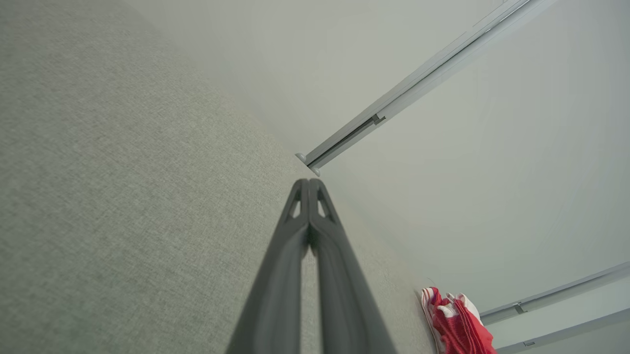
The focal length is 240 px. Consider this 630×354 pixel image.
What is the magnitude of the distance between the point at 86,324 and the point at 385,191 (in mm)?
786

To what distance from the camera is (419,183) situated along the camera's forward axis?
31.00 inches

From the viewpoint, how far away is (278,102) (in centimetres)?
70.5

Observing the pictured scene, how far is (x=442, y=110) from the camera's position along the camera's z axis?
0.666 m

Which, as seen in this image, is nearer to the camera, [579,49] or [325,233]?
[325,233]

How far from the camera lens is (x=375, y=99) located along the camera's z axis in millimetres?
668

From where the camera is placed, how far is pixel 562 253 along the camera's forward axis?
85.3 cm

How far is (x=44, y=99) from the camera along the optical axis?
6.70 inches

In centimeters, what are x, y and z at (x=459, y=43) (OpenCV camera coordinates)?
(35.8, -31.4, 57.9)

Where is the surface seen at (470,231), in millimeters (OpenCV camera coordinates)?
(564, 217, 855)

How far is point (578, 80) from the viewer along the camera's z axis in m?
0.583

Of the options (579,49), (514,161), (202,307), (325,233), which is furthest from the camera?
(514,161)

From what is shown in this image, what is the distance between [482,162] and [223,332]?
81.3 cm

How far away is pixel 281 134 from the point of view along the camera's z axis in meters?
0.756

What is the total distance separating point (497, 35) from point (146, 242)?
784 mm

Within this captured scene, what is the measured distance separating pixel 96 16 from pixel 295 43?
1.424 feet

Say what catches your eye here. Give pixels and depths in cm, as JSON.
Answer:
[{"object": "garment", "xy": [457, 322], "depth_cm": 39.2}]

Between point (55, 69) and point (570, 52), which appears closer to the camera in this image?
point (55, 69)
